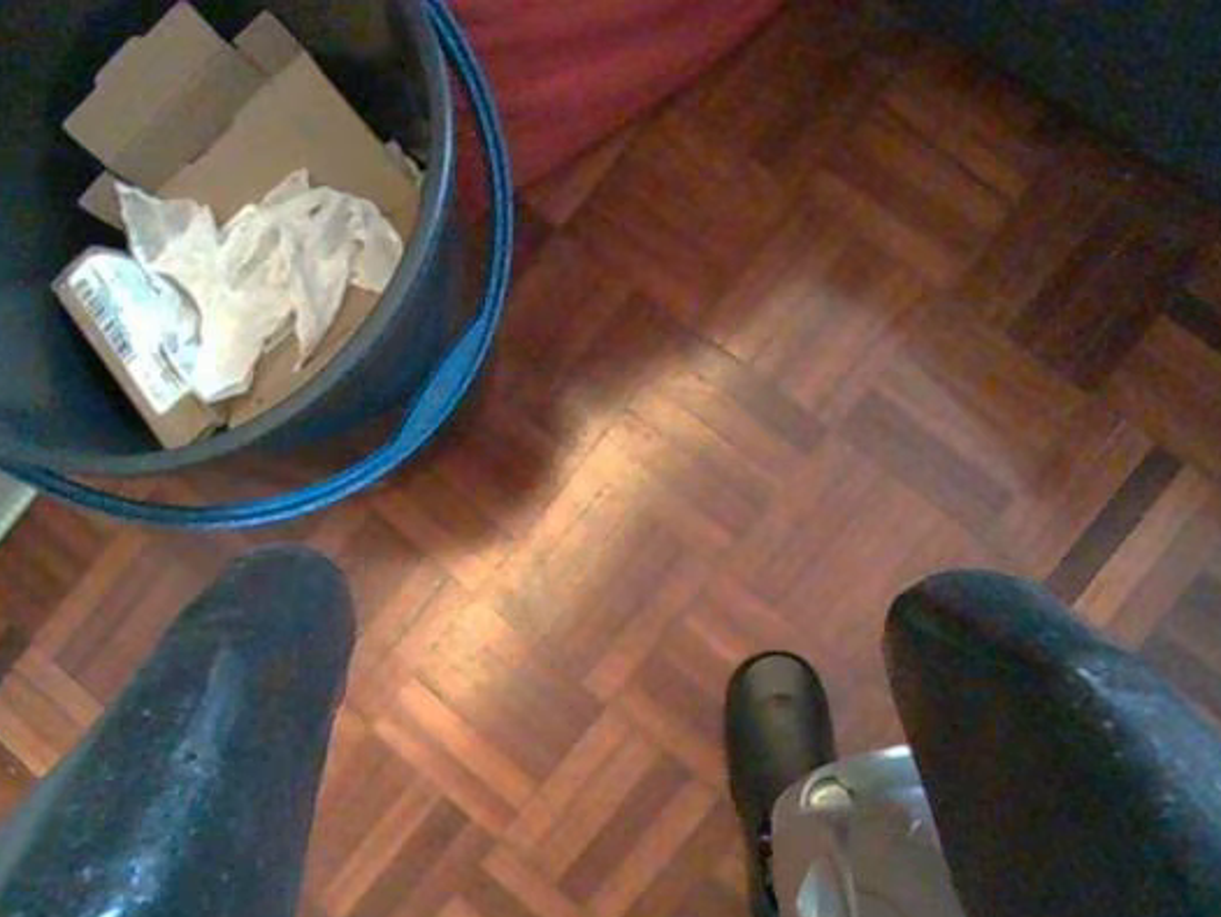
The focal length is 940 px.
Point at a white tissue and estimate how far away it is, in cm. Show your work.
Position in the image: (289, 254)
Opposite edges: (182, 289), (373, 204)
Apparent size = √((373 - 182)² + (289 - 204)²) = 209 px
Actual size ≈ 13.0 cm
Depth = focal length · actual size / apparent size = 940 · 13.0 / 209 = 58.5 cm
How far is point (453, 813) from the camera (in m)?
0.663
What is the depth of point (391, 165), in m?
0.567
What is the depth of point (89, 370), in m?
0.570
